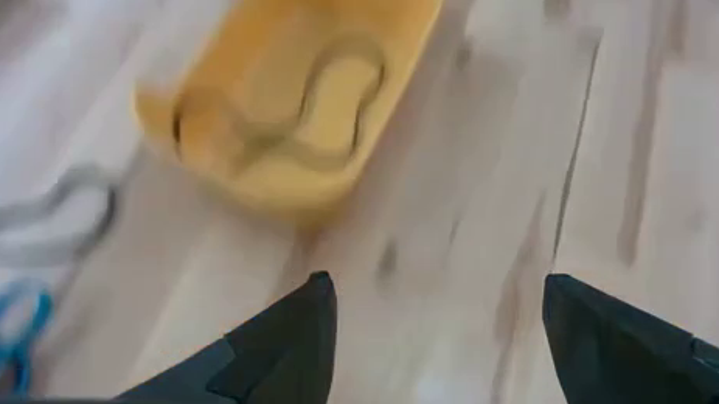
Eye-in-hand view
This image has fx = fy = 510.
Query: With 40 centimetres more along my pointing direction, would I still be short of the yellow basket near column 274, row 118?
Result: no
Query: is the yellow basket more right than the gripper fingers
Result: no
